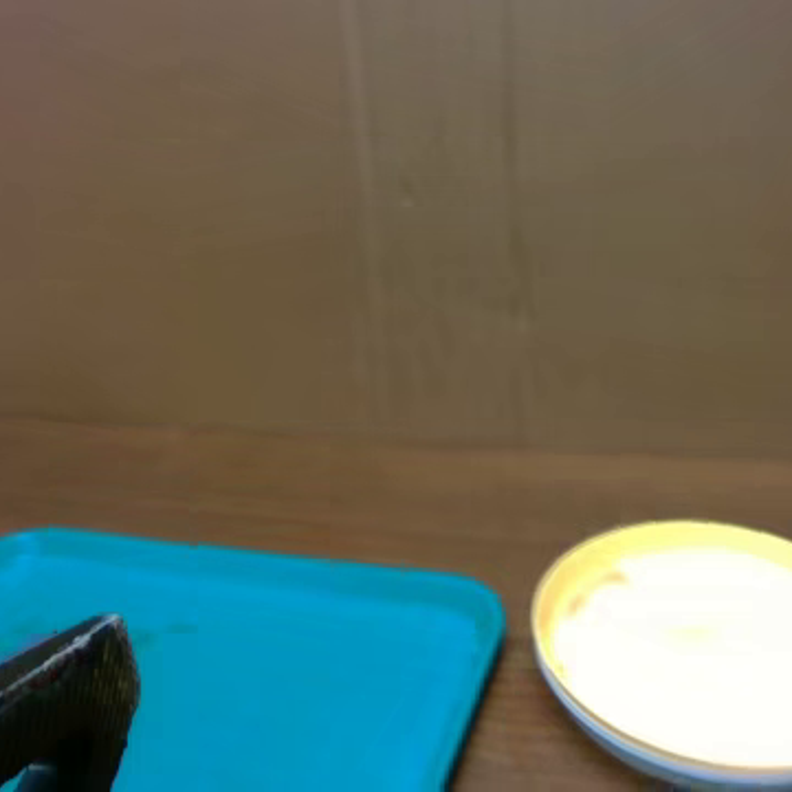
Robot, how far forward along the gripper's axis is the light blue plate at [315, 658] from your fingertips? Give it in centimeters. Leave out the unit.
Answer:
23.6
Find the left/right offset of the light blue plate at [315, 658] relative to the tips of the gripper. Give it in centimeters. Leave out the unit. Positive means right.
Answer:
-9.2
